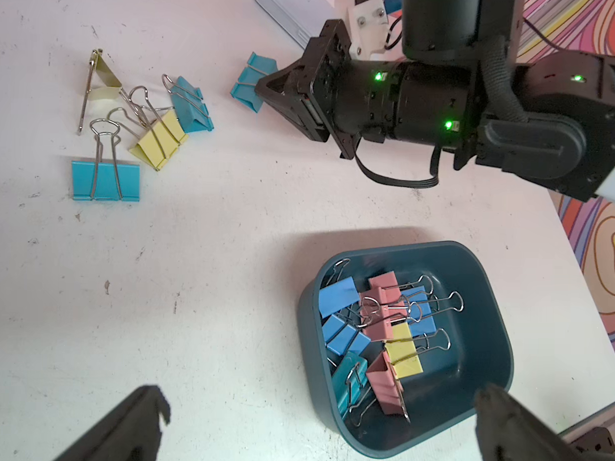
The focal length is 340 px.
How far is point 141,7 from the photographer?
1.287 feet

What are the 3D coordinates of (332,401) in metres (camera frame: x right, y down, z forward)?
(0.021, 0.128, 0.273)

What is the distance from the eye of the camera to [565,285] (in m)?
0.587

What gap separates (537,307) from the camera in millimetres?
530

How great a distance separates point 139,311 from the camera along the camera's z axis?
29.2 centimetres

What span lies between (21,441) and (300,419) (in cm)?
20.7

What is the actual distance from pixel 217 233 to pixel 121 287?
95 mm

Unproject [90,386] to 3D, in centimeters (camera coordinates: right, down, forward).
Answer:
(-16.3, 11.0, 26.2)

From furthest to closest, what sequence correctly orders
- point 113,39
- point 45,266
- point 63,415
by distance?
1. point 113,39
2. point 45,266
3. point 63,415

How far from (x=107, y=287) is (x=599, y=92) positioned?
0.367 m

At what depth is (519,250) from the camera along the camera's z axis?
56.0cm

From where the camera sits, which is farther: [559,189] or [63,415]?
[63,415]

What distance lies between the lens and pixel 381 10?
302 mm

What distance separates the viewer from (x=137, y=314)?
0.290 metres

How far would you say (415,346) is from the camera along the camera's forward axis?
39.9 cm

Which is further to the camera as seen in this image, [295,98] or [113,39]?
[113,39]

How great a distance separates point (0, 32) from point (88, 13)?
8.3 centimetres

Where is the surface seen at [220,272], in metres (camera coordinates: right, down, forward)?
(-0.084, 0.038, 0.331)

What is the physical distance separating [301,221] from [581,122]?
0.877 feet

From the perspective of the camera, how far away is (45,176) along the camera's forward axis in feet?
0.964

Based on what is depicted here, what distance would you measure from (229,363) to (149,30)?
0.358 m

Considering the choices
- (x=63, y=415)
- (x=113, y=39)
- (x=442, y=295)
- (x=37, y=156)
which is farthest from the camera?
(x=442, y=295)

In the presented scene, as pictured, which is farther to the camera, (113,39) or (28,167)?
(113,39)
